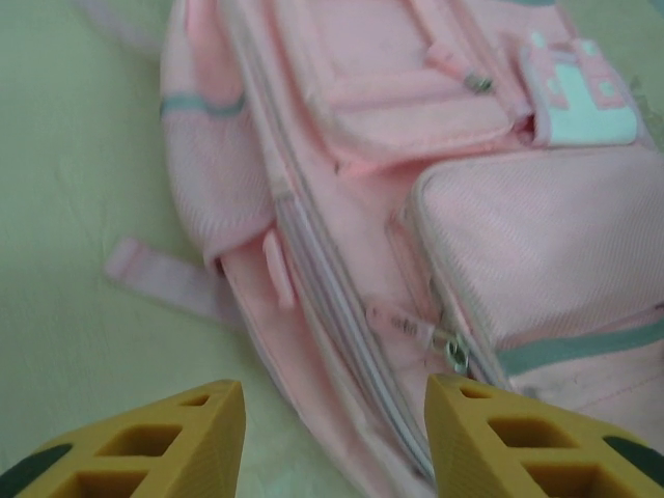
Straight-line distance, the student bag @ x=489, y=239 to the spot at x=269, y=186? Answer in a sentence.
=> My estimate is 4.1 inches.
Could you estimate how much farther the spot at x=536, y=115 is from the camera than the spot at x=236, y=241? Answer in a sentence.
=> It's 1.8 inches deeper.
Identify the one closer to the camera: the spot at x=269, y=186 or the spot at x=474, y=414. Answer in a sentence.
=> It looks like the spot at x=474, y=414 is nearer.
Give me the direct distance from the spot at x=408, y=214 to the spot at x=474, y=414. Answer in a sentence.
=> My estimate is 4.6 inches.
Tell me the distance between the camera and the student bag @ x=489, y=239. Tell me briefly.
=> Estimated at 6.9 inches.
